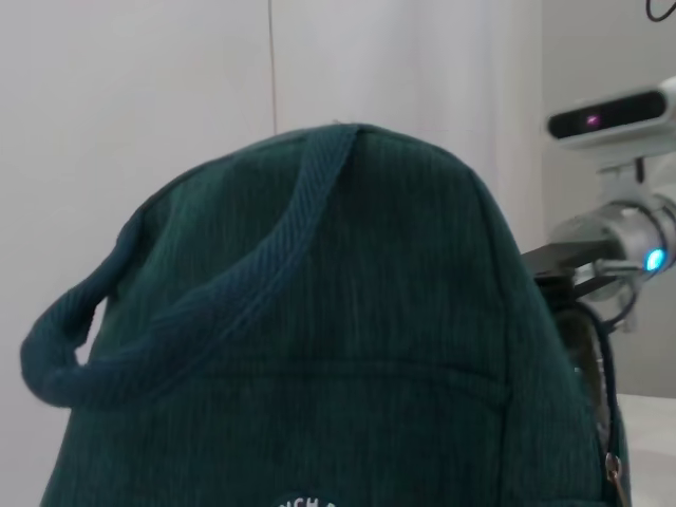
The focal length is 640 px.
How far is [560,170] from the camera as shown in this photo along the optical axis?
5.037 ft

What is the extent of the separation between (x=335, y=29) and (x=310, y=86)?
9.4 centimetres

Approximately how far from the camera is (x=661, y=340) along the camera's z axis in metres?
1.460

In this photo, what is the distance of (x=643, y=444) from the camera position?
572mm

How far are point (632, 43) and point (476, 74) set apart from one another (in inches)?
20.92

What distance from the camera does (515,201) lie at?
135.3 centimetres

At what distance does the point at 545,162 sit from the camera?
154.8 centimetres

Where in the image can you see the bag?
(338, 316)

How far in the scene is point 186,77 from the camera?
0.555 m

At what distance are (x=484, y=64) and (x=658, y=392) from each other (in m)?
0.851

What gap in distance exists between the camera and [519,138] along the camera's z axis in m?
1.368

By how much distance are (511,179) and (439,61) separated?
400 millimetres

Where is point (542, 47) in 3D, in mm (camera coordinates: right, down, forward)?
(497, -493, 1527)

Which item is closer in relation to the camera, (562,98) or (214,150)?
(214,150)

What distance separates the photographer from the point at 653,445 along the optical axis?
22.37 inches

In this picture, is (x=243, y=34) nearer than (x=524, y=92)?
Yes

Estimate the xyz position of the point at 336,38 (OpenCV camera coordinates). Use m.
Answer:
(0.006, -0.256, 0.758)

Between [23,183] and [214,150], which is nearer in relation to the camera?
[23,183]
